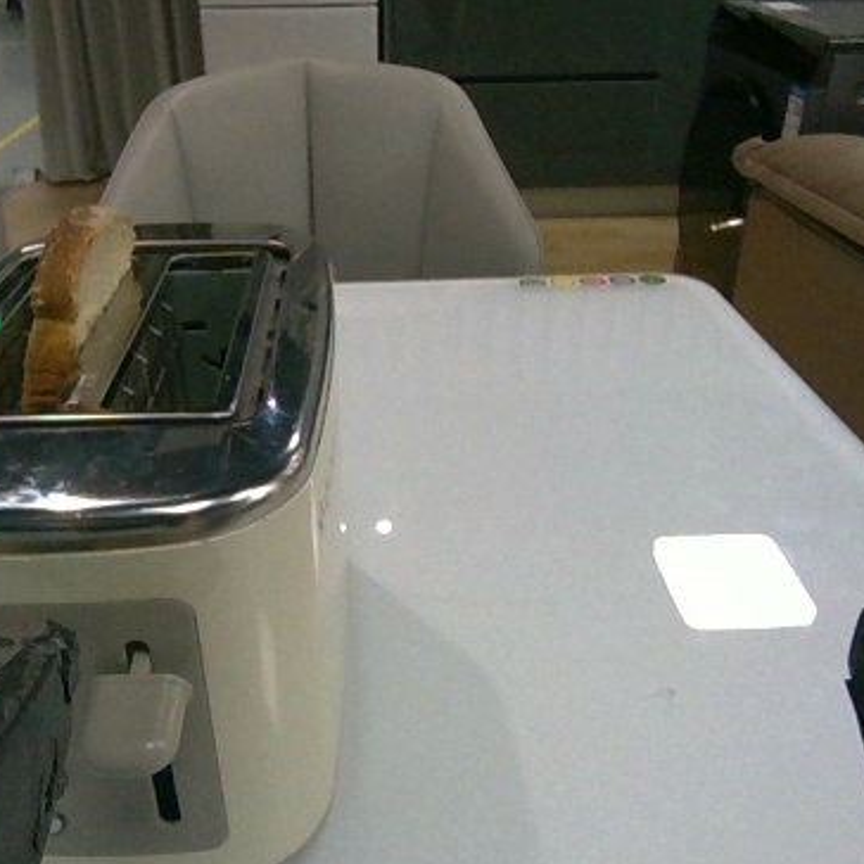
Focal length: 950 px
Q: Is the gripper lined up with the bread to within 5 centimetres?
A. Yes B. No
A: B
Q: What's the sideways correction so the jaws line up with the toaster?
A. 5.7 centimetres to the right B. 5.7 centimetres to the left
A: B
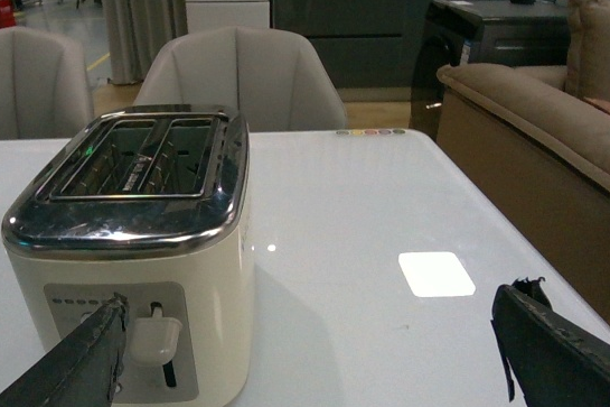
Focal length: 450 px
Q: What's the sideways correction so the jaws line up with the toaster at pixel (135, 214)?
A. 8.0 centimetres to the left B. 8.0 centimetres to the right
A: A
